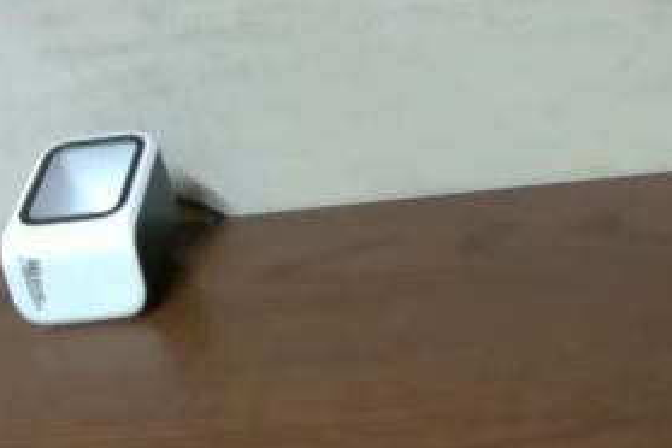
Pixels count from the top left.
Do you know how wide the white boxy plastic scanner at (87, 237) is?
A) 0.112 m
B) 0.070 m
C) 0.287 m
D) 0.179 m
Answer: A
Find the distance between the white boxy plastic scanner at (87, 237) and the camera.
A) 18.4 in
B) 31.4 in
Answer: A
